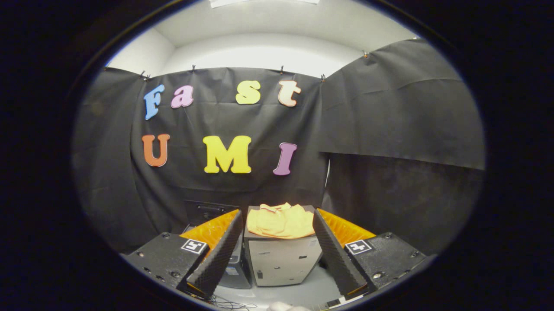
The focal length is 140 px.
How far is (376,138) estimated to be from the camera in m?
0.563

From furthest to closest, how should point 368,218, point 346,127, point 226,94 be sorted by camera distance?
point 226,94, point 346,127, point 368,218

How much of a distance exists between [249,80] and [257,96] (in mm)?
192

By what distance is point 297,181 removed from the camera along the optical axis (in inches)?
44.03

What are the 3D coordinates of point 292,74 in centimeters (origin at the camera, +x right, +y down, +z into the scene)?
(10.5, -83.6, 103.1)

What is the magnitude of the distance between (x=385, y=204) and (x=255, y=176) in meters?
0.907

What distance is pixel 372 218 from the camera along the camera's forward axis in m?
0.581

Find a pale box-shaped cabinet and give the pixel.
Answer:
(281, 261)

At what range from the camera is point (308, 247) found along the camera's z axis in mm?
501

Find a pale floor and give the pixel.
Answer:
(281, 296)

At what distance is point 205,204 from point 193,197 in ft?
1.320

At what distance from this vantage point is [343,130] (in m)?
0.812

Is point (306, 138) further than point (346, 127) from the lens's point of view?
Yes

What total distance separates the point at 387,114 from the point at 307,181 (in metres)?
0.807

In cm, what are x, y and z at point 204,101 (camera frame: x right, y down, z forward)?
(-59.4, -49.0, 87.7)

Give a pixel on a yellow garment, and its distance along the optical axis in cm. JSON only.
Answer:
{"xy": [281, 221], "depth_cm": 54.6}

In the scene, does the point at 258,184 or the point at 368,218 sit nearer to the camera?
the point at 368,218

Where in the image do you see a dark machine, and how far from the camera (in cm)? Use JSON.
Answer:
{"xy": [210, 211], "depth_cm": 68.0}

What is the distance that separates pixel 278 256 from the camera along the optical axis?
0.487 m

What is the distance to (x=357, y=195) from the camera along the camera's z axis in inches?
28.91

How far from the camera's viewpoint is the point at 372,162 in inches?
25.71
